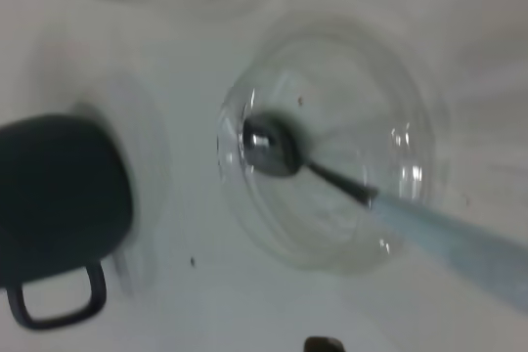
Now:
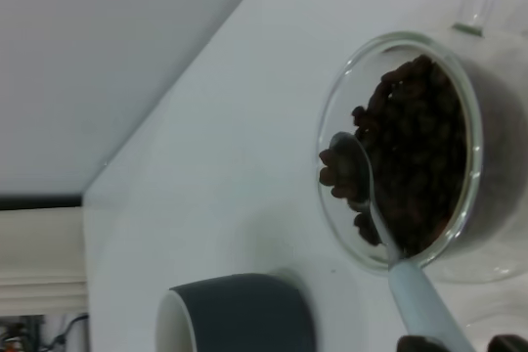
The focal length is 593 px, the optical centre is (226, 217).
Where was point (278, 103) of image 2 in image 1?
out of view
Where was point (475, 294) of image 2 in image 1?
[246, 47]
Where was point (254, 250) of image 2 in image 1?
[47, 104]
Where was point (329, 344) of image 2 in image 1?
[139, 175]
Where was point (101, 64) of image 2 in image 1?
out of view
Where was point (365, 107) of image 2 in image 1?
out of view
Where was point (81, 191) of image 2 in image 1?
out of view
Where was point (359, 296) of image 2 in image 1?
[150, 107]
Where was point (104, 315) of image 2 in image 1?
out of view
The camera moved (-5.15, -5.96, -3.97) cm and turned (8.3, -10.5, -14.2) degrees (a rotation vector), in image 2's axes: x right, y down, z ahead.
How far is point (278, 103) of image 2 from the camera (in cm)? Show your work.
In image 1: out of view, so can't triangulate
Depth ≈ 42.9 cm
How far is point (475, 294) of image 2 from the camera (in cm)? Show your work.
In image 1: (246, 47)
Lens distortion: small
Without the rotation = (246, 47) rotated by (-8.3, 10.5, 14.2) degrees = (385, 156)
Disparity in y = 156 - 294 = -138 px
Pixels from centre = 156 - 217 = -61 px
Depth = (focal length · move down - pixels from centre · move ahead) / disparity = (593 · (-5.96) - (-61) · (-3.97)) / (-138) = (-3534.28 - 242.17) / (-138) = -3776.45 / (-138) = 27.4 cm
